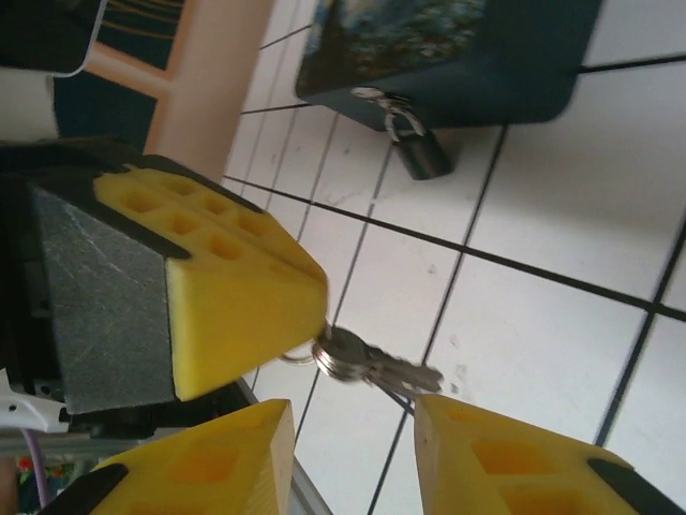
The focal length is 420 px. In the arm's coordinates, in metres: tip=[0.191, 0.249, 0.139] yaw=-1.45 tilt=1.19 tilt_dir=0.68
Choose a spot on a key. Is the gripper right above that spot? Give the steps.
Key: pixel (377, 365)
Spot straight below the gripper: (619, 432)
Offset right in the image ~ -0.007 m
Offset up in the image ~ 0.015 m
Image right, in the arm's axes = (cos(yaw), sin(yaw)) = (cos(-1.45), sin(-1.45)) = (0.121, -0.993)
Image up, in the arm's axes = (-sin(yaw), cos(yaw)) = (0.993, 0.121)
Move = offset right * image right + offset up * image up = -0.007 * (0.121, -0.993) + 0.015 * (0.993, 0.121) = (0.014, 0.009) m
New position = tip + move = (0.191, 0.249) + (0.014, 0.009) = (0.205, 0.258) m
Distance to move = sqrt(0.014**2 + 0.009**2) = 0.017 m
Lined up (within 0.02 m)? 0.017 < 0.02, so yes
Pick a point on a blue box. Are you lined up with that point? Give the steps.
Blue box: pixel (472, 64)
Spot straight below the gripper: (619, 432)
Offset right in the image ~ 0.012 m (as if seen from straight overhead; perspective puts the point's pixel left of the landing spot)
Offset up in the image ~ 0.140 m
Image right, in the arm's axes = (cos(yaw), sin(yaw)) = (cos(-1.45), sin(-1.45)) = (0.121, -0.993)
Image up, in the arm's axes = (-sin(yaw), cos(yaw)) = (0.993, 0.121)
Move = offset right * image right + offset up * image up = 0.012 * (0.121, -0.993) + 0.140 * (0.993, 0.121) = (0.140, 0.005) m
New position = tip + move = (0.191, 0.249) + (0.140, 0.005) = (0.331, 0.254) m
Distance to move = sqrt(0.140**2 + 0.005**2) = 0.140 m
Lined up (within 0.02 m)? 0.140 >= 0.02, so no
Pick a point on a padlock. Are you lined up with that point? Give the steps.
Padlock: pixel (418, 152)
Spot straight below the gripper: (619, 432)
Offset right in the image ~ -0.058 m
Offset up in the image ~ 0.161 m
Image right, in the arm's axes = (cos(yaw), sin(yaw)) = (cos(-1.45), sin(-1.45)) = (0.121, -0.993)
Image up, in the arm's axes = (-sin(yaw), cos(yaw)) = (0.993, 0.121)
Move = offset right * image right + offset up * image up = -0.058 * (0.121, -0.993) + 0.161 * (0.993, 0.121) = (0.153, 0.077) m
New position = tip + move = (0.191, 0.249) + (0.153, 0.077) = (0.344, 0.326) m
Distance to move = sqrt(0.153**2 + 0.077**2) = 0.171 m
Lined up (within 0.02 m)? 0.171 >= 0.02, so no
